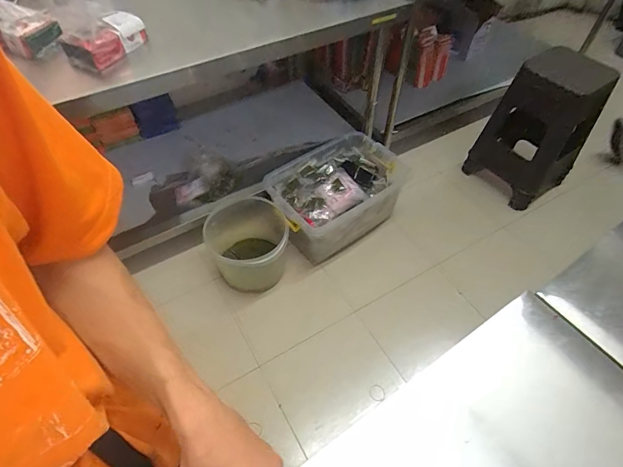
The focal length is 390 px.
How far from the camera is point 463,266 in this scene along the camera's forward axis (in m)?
1.587

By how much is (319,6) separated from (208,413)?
1240 mm

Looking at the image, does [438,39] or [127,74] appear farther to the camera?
[438,39]

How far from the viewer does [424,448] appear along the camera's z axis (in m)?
0.474

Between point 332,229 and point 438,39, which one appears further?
point 438,39

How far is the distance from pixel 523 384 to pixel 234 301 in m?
1.144

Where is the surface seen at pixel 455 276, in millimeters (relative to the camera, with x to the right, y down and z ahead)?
(580, 172, 1559)

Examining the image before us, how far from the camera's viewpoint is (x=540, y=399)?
1.679 ft

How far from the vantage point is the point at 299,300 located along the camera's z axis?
1.487 meters

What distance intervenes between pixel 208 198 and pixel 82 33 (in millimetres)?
684

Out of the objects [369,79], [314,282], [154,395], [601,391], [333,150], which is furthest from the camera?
[369,79]

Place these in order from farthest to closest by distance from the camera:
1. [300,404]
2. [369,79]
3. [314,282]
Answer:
[369,79], [314,282], [300,404]

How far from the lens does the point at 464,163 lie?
79.38 inches

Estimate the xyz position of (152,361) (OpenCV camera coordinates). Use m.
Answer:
(-0.137, 0.110, 0.332)

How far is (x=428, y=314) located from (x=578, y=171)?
133.4cm

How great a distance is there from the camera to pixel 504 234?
5.563ft

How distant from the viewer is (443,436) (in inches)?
19.07

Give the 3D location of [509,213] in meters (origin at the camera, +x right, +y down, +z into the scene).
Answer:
(0.918, -0.092, 1.793)

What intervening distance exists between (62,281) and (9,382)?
0.127 metres

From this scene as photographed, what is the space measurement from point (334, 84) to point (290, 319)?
1341 millimetres

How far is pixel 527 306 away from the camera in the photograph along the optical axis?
59.6cm

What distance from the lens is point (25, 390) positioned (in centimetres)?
22.8
